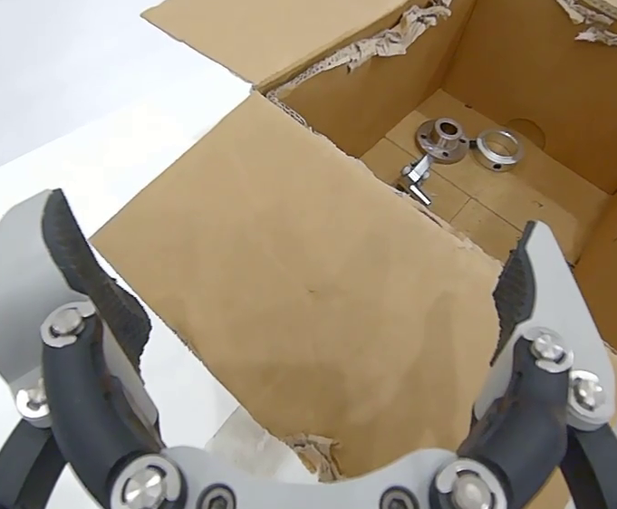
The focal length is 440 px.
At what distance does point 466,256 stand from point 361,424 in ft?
0.285

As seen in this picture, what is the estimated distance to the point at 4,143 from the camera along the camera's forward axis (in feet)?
3.945

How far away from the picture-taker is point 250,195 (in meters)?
0.215

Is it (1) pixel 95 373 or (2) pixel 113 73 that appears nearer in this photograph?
(1) pixel 95 373

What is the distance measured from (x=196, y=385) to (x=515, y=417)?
280 millimetres

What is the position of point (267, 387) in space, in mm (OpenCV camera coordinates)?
(-17, 54, 185)

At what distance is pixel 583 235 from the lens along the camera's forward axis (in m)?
0.410

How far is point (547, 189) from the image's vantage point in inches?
17.22

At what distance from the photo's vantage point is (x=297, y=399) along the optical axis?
0.183m

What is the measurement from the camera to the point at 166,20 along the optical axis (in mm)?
265

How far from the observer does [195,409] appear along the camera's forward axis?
0.316 meters

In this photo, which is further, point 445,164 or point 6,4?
point 6,4

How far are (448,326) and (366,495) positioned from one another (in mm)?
129

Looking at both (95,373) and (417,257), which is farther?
(417,257)

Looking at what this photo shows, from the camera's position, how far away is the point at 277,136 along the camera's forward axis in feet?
0.744

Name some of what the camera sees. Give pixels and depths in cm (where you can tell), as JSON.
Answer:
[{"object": "open cardboard box", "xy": [303, 279], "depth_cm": 19.9}, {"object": "flanged metal hub", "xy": [442, 136], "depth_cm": 43.5}, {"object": "metal ring", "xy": [496, 145]}, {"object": "small metal fitting", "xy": [414, 174], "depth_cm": 40.1}]

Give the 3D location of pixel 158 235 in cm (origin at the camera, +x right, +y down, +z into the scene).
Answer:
(-7.3, -0.9, 21.0)

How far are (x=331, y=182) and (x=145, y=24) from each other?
1651 millimetres
